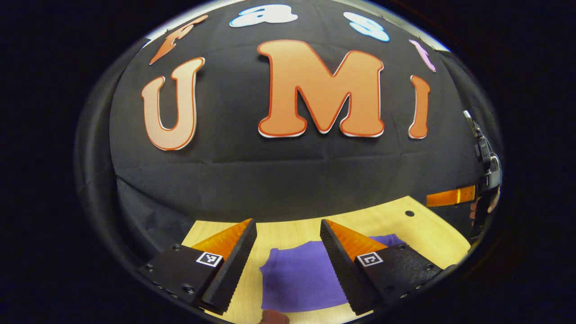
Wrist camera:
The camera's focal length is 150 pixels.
Q1. For pixel [387, 209] and pixel [331, 122], which is farther from the camera? Answer in a sentence.
A1. That would be pixel [387, 209].

Q2. If I'm looking through this camera, how far away is pixel [214, 163] in centimeters? Tell me briefly.
A2. Roughly 38.9 centimeters from the viewpoint.

Q3. Pick the nearer of pixel [192, 209] and pixel [276, 90]. Answer in a sentence.
A3. Pixel [276, 90] is in front.

Q4. Tell me the distance from the camera to pixel [236, 70]. In centimeters, please. Tell me briefly.
A4. 27.3 centimeters or so.

Q5. Estimate the distance between the camera and pixel [259, 192]. In centimeters, please. Tell me briefly.
A5. Estimated at 43.7 centimeters.

Q6. What distance separates pixel [192, 209] from pixel [331, 122] in centimeters? Tell me briefly.
A6. About 62.8 centimeters, straight-line.

